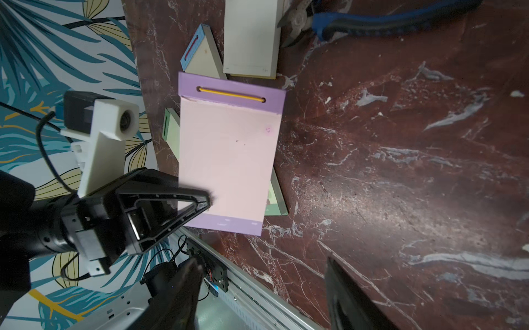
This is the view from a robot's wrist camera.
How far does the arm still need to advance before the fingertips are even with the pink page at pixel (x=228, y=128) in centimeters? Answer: Approximately 10.1 centimetres.
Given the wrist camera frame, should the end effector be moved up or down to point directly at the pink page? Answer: Up, as the camera sees it.
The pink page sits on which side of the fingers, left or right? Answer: It's left for the pink page.
